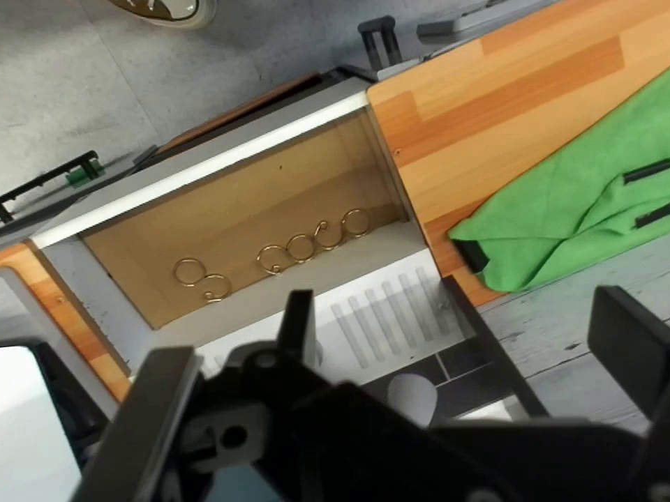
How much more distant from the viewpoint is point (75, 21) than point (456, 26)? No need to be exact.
41 centimetres.
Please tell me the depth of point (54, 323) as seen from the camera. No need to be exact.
49 centimetres.
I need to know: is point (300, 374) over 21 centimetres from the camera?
No.
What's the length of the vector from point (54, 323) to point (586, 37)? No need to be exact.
52 centimetres.
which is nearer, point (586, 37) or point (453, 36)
Point (586, 37).
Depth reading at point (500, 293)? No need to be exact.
51 centimetres.
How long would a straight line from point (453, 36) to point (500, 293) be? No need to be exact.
26 centimetres.
